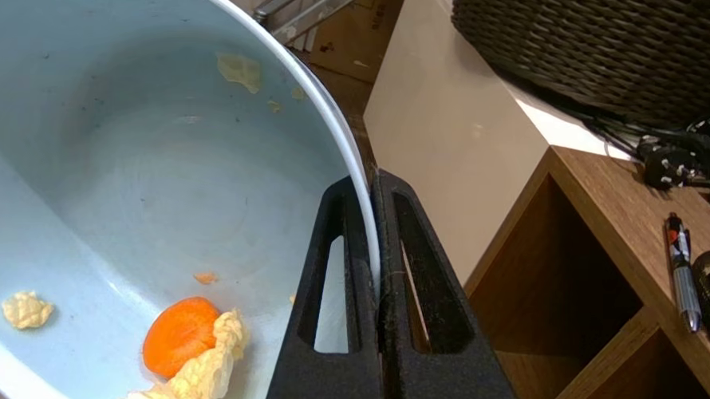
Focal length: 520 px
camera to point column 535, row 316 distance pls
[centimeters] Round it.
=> roughly 63 centimeters
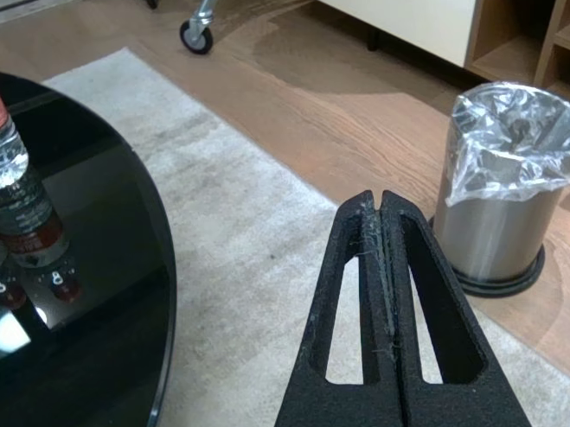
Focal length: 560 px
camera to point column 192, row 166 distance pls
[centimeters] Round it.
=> roughly 131 centimeters
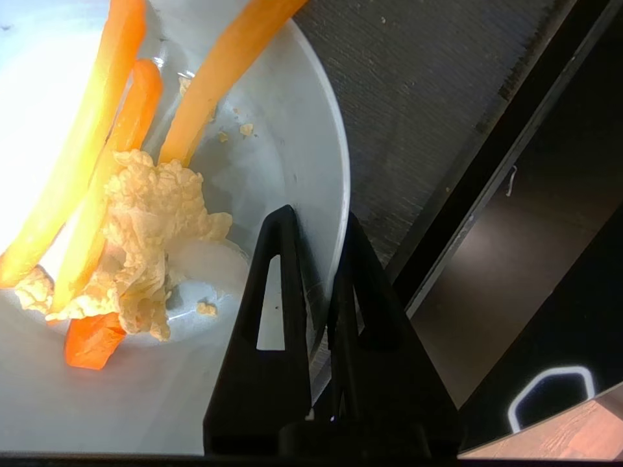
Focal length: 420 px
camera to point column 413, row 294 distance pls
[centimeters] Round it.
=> roughly 17 centimeters
